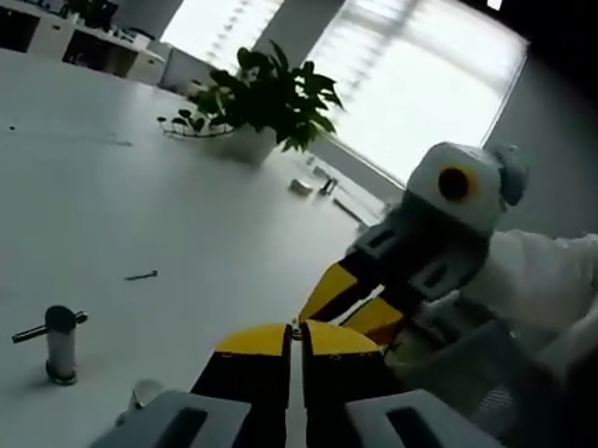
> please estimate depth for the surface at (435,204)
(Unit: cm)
~19.4 centimeters
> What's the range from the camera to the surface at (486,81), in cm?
~192.7 centimeters
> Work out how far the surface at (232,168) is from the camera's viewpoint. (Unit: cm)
~74.1 centimeters
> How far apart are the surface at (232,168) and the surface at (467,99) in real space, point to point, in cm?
~222.3 centimeters
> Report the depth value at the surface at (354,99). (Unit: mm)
~2396 millimeters
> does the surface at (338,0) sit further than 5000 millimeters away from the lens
no
